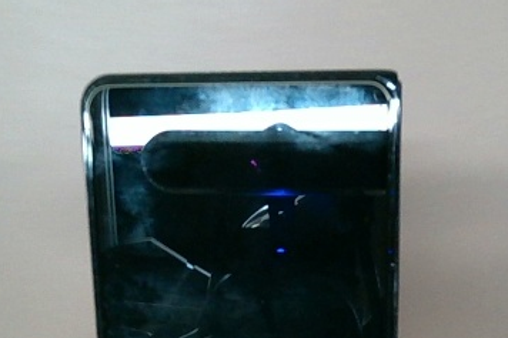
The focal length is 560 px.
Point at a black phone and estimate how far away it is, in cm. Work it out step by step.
Location: (244, 188)
Opposite edges: (99, 329), (395, 329)
Size in pixels = 395 - 99 = 296 px
True size ~ 6.8 cm
Distance from the camera = focal length * true size / size in pixels = 560 * 6.8 / 296 = 12.9 cm
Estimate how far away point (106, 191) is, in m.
0.12
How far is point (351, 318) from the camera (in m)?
0.12
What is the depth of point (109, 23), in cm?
25.6
